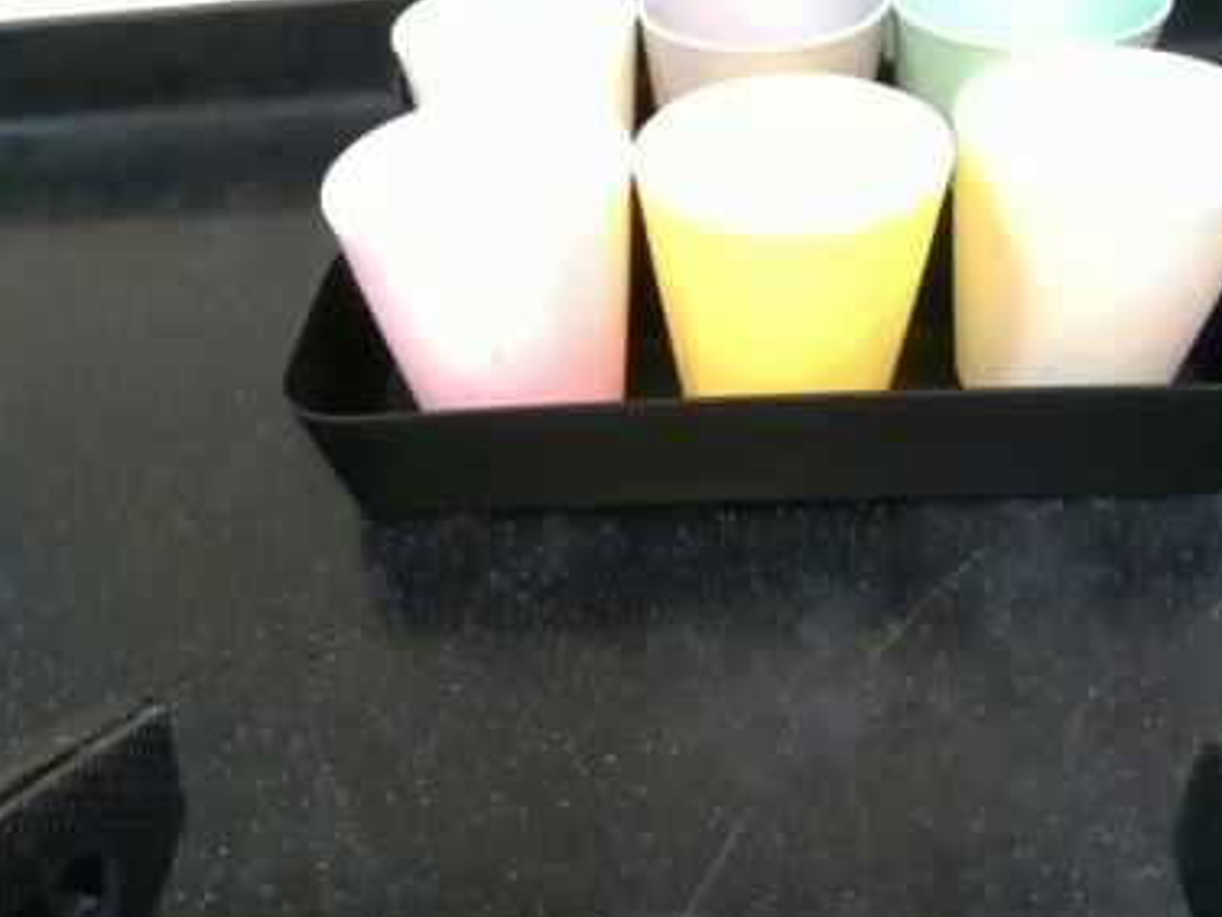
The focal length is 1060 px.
To sit in the horizontal centre of the image, should the mint-green cup seen at (996, 1) move right or left?
a: left b: right
a
To get to the mint-green cup seen at (996, 1), does the pale pink cup seen at (505, 265) need to travel up or down in the frame?
a: up b: down
a
Please state how far the pale pink cup seen at (505, 265) has to travel left/right, up/down and forward/back, in directions relative to the camera, to get to the yellow plastic cup seen at (794, 160).
a: right 2.8 in, up 1.3 in and forward 1.4 in b: left 2.8 in, up 1.3 in and forward 1.4 in c: left 2.8 in, down 1.3 in and forward 1.4 in d: right 2.8 in, down 1.3 in and forward 1.4 in
a
width of the pale pink cup seen at (505, 265) more than 4 in?
a: Yes b: No
b
Compared with 3.6 in, is the yellow plastic cup seen at (794, 160) narrower?
a: No b: Yes
b
